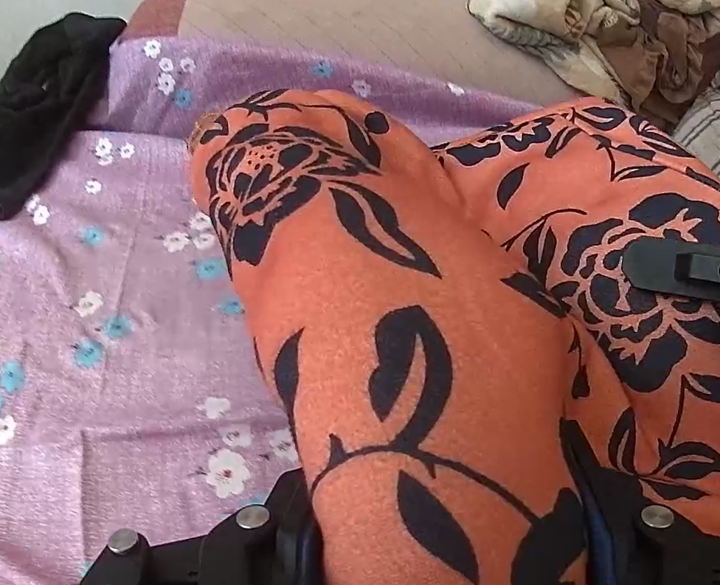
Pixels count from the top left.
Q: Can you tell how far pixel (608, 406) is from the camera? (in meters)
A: 0.117 m
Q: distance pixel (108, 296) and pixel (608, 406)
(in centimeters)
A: 31.8 cm
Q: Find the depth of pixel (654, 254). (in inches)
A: 5.1 in
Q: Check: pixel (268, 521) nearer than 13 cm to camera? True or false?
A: True
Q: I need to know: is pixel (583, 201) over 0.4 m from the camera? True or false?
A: False
